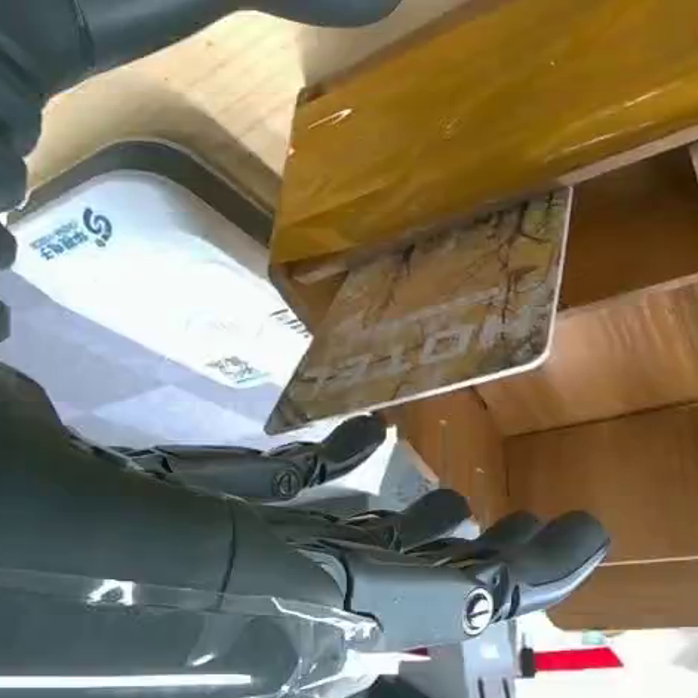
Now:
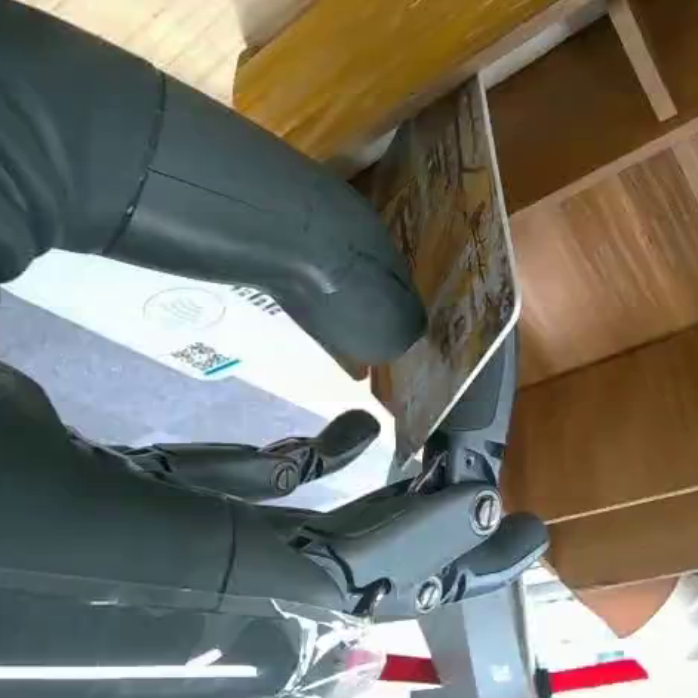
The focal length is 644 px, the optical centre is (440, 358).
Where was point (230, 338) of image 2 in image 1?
[262, 354]
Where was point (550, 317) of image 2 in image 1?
[569, 374]
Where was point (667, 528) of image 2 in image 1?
[660, 582]
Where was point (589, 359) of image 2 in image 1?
[604, 416]
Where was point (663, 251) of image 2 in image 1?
[686, 333]
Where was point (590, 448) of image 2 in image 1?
[597, 503]
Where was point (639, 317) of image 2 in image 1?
[656, 387]
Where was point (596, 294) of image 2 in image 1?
[618, 362]
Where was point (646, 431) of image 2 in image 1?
[651, 496]
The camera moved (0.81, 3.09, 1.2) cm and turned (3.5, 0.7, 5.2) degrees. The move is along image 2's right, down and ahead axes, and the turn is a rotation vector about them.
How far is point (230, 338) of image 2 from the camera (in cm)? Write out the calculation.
Match in image 1: (262, 354)
Lens distortion: small
Without the rotation = (262, 354) rotated by (-3.5, -0.7, -5.2) degrees = (255, 410)
Disparity in y = 410 - 338 = 72 px
Pixels from centre = 410 - 358 = 52 px
Depth = (focal length * move down - pixels from centre * move ahead) / disparity = (644 * 3.09 - 52 * 1.2) / 72 = (1989.96 - 62.4) / 72 = 1927.56 / 72 = 26.8 cm
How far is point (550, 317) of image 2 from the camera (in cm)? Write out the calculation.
Match in image 1: (569, 374)
Lens distortion: small
Without the rotation = (569, 374) rotated by (-3.5, -0.7, -5.2) degrees = (564, 402)
Disparity in y = 402 - 317 = 85 px
Pixels from centre = 402 - 358 = 44 px
Depth = (focal length * move down - pixels from centre * move ahead) / disparity = (644 * 3.09 - 44 * 1.2) / 85 = (1989.96 - 52.8) / 85 = 1937.16 / 85 = 22.8 cm
